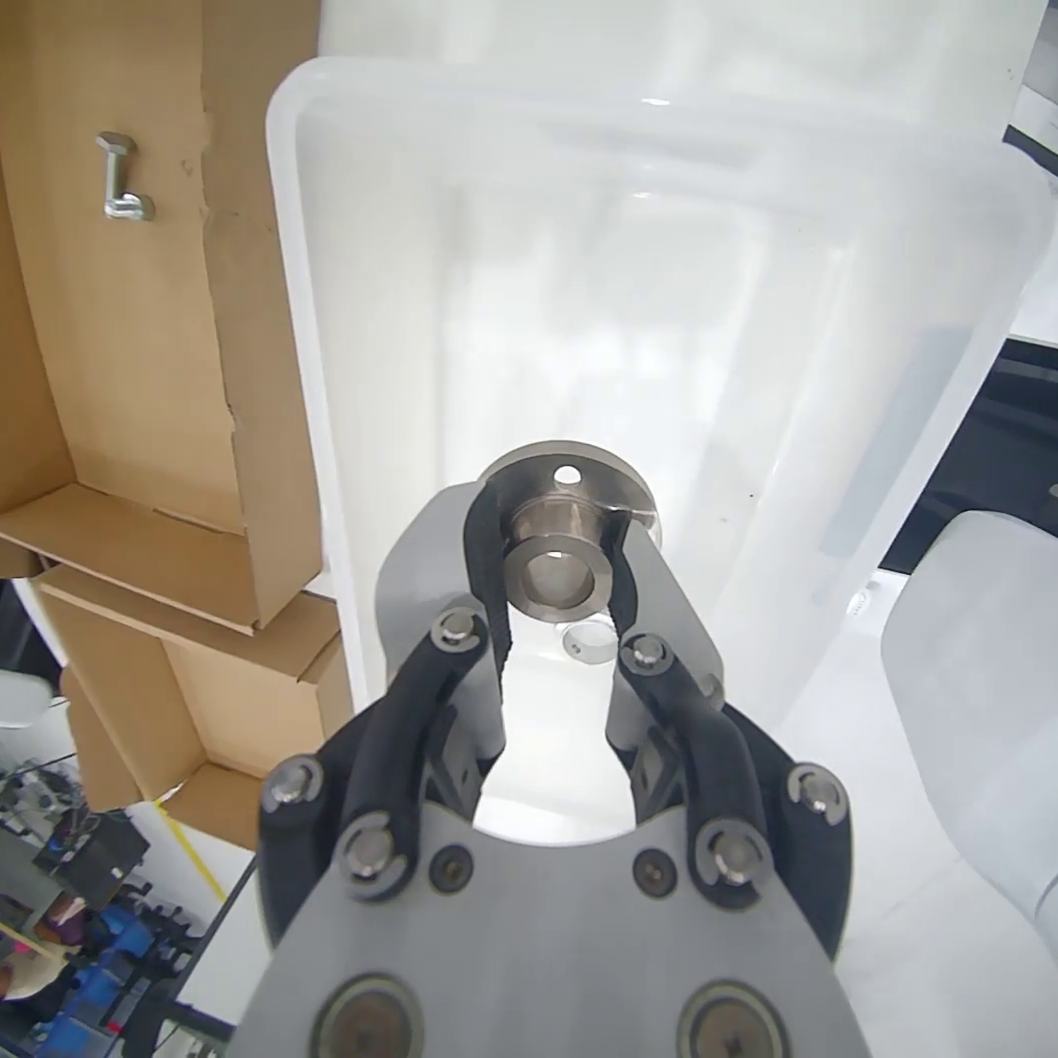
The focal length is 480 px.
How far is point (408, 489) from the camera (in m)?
0.28
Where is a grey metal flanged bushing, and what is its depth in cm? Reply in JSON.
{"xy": [556, 574], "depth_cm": 13.0}
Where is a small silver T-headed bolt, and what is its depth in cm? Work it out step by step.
Pixel: (114, 166)
Edge pixels: (120, 134), (130, 220)
Size in pixels = sqrt((130 - 120)^2 + (220 - 134)^2) = 87 px
Physical size: about 3.8 cm
Distance from the camera = focal length * physical size / size in pixels = 480 * 3.8 / 87 = 21.0 cm
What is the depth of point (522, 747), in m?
0.39
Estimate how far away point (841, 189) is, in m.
0.17
